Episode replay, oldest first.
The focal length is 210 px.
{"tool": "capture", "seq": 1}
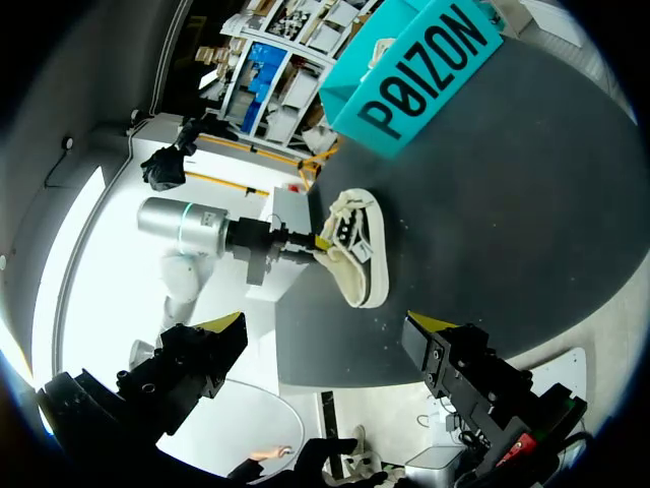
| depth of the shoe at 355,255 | 0.37 m |
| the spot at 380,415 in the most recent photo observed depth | 1.04 m |
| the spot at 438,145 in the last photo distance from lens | 0.32 m |
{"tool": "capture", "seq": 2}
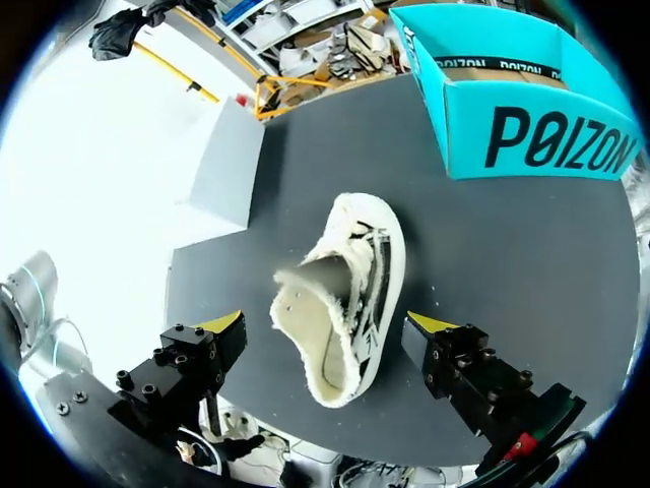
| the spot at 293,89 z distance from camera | 1.71 m |
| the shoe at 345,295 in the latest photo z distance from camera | 0.17 m |
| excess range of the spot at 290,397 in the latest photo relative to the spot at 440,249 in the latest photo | 0.04 m |
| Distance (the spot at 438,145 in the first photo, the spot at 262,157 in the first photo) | 2.39 m |
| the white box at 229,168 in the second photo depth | 0.38 m |
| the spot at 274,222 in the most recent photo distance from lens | 0.38 m |
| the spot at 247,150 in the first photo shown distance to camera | 2.05 m |
